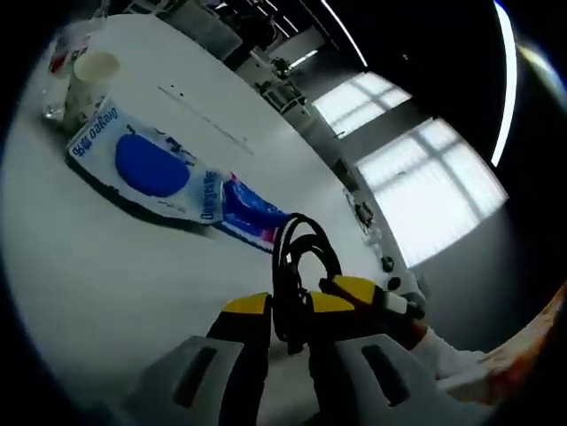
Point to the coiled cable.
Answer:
(293, 266)

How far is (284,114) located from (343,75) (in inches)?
93.30

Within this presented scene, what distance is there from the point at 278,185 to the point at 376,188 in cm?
230.7

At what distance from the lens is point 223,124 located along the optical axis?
1.255 ft

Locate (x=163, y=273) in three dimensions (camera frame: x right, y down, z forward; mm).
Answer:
(-121, 60, 144)

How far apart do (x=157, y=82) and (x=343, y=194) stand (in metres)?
1.235

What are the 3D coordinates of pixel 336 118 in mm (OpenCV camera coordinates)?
(932, -1834, 3304)

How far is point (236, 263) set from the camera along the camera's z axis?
23.3 centimetres

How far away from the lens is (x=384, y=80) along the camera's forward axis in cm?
291.6

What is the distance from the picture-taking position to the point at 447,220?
162.7 centimetres

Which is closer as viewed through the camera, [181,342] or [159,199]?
[181,342]

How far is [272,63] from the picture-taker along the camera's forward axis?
2.654m

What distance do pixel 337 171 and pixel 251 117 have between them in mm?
1796

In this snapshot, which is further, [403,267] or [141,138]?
[403,267]

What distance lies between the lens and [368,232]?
1410 millimetres

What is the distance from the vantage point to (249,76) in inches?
94.13

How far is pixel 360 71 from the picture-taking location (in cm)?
342.2
